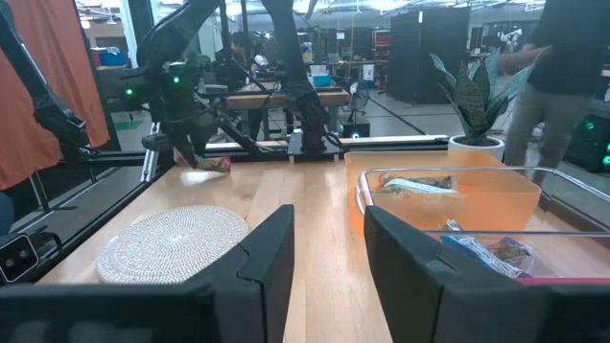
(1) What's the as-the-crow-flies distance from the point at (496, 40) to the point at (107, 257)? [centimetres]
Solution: Approx. 480.6 centimetres.
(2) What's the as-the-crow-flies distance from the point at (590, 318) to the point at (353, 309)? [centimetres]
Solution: Approx. 30.6 centimetres.
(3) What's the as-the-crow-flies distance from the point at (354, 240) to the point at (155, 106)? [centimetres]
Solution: Approx. 45.3 centimetres.
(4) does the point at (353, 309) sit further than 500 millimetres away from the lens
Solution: Nope.
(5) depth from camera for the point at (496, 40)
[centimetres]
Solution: Approx. 395.0 centimetres.
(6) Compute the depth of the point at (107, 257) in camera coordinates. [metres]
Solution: Approx. 0.391 metres.
